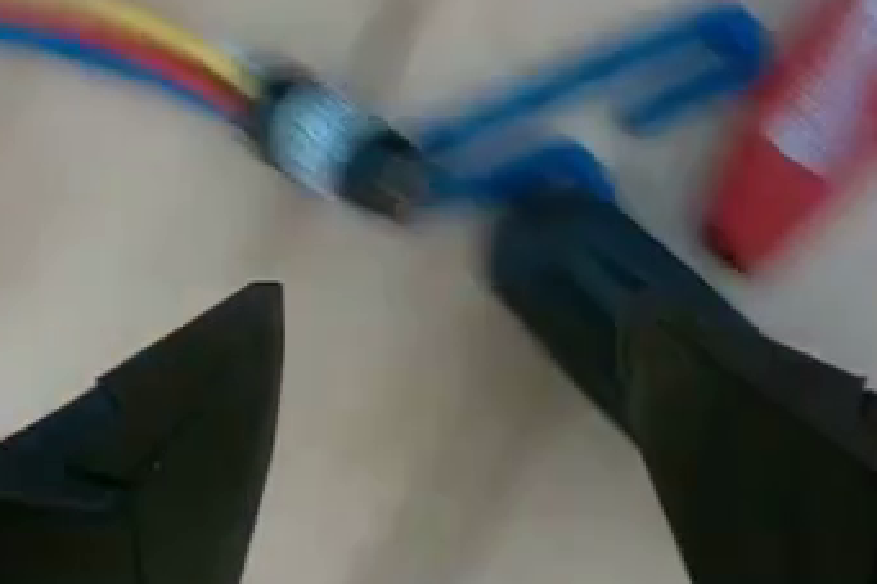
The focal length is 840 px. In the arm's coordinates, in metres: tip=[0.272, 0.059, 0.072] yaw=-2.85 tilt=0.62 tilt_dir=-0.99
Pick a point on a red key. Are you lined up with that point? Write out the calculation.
Red key: pixel (842, 83)
Spot straight below the gripper: (491, 348)
Gap right in the picture ≈ 0.067 m
Gap up in the picture ≈ 0.045 m
Picture right, in the arm's axes = (cos(yaw), sin(yaw)) = (cos(-2.85), sin(-2.85)) = (-0.958, -0.287)
Picture up, in the arm's axes = (-sin(yaw), cos(yaw)) = (0.287, -0.958)
Move = gap right × picture right + gap up × picture up = 0.067 × (-0.958, -0.287) + 0.045 × (0.287, -0.958) = (-0.051, -0.062) m
Goal = tip + move = (0.272, 0.059) + (-0.051, -0.062) = (0.221, -0.003) m
Length of the move = √((-0.051)² + (-0.062)²) = 0.080 m
Lined up (within 0.02 m)? 0.080 ≥ 0.02, so no
